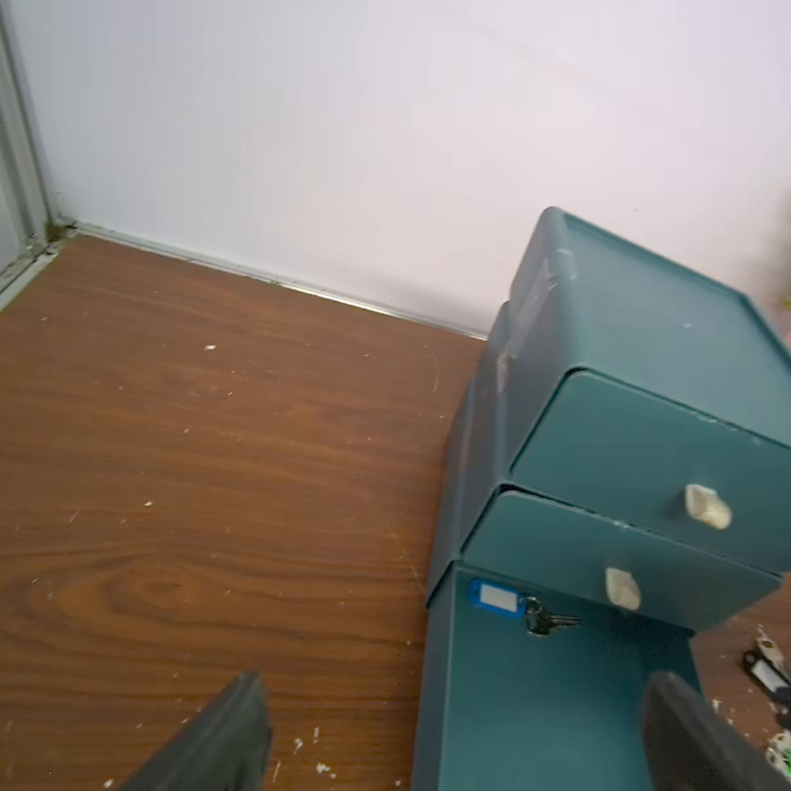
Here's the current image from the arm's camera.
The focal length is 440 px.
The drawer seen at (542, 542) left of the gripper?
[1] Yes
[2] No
2
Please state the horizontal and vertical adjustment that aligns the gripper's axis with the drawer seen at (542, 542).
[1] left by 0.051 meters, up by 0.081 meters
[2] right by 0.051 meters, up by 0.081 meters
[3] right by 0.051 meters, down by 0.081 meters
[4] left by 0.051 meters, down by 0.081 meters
3
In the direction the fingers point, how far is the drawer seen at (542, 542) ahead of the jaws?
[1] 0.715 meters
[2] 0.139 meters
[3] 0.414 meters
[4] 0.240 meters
2
